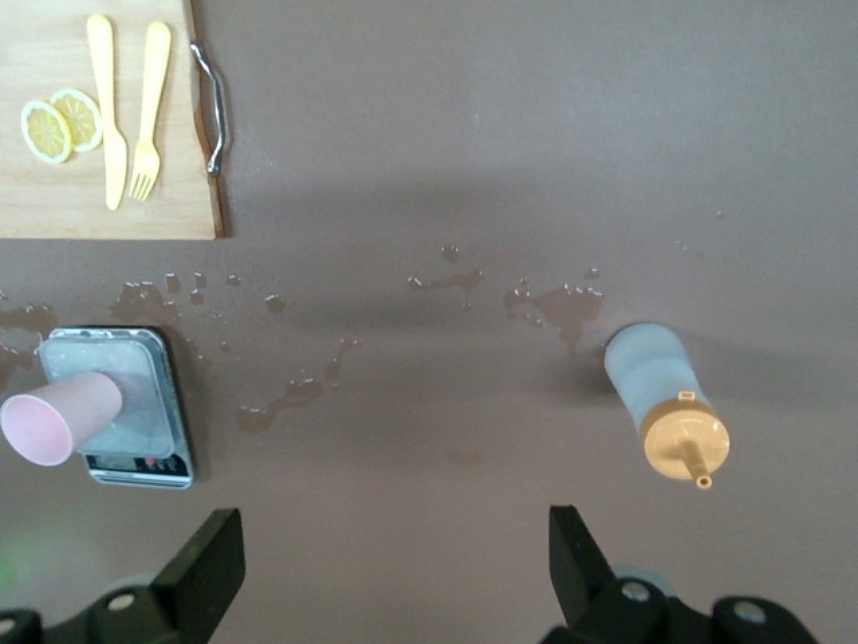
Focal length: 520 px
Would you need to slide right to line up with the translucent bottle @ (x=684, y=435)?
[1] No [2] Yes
[2]
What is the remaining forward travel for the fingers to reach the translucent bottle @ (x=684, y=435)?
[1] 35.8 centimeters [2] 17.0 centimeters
[2]
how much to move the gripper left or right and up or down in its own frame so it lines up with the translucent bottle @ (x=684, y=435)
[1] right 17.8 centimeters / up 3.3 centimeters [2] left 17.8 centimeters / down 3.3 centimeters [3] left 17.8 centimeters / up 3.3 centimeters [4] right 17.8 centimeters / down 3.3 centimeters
[4]
